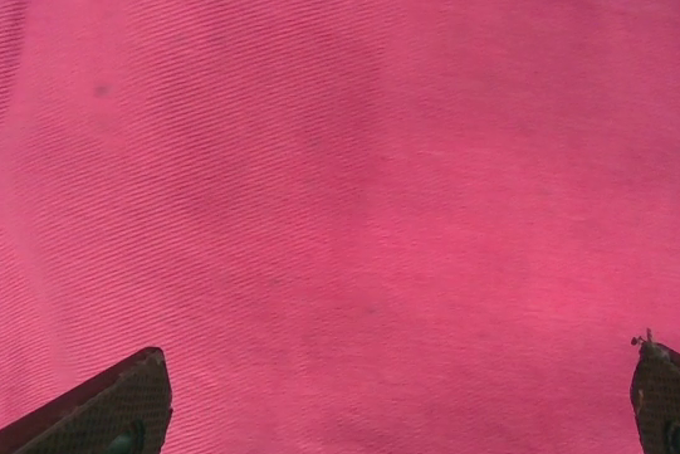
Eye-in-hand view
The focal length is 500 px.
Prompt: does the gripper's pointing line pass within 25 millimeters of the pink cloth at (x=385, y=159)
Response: yep

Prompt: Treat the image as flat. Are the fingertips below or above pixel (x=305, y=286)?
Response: below

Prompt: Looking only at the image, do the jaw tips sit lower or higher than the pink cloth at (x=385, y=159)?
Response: lower

